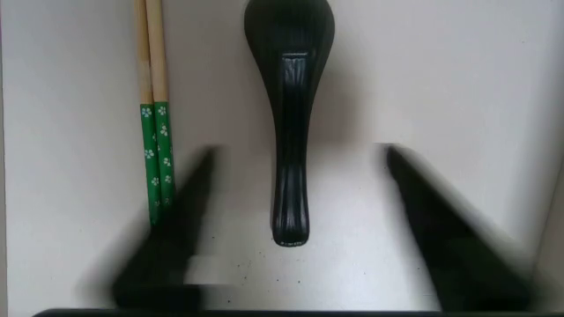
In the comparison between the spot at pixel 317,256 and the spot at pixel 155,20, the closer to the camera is the spot at pixel 155,20.
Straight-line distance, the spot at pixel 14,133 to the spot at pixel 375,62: 231 millimeters.
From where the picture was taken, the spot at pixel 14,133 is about 178 millimeters away.
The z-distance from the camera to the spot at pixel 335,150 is 189 millimeters.
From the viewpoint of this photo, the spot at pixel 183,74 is 180 millimeters away.
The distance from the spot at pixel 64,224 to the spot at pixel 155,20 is 149 millimeters.
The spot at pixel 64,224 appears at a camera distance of 194 millimeters.
